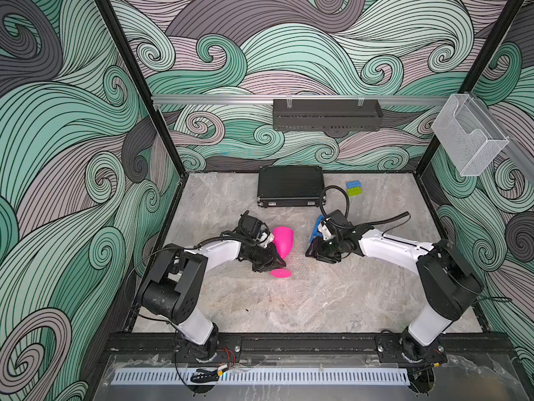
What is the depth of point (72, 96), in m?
0.650
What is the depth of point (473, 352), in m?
0.749
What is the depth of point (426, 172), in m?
1.228
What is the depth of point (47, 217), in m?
0.582
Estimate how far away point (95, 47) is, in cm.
73.3
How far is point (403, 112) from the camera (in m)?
1.040
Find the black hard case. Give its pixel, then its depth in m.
(295, 181), 1.203 m
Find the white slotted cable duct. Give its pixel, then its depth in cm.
(226, 376), 71.1 cm
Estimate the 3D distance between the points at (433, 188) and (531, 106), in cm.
51.7
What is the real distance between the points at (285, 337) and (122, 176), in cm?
75.5
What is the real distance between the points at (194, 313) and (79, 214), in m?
0.432
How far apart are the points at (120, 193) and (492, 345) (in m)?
1.279
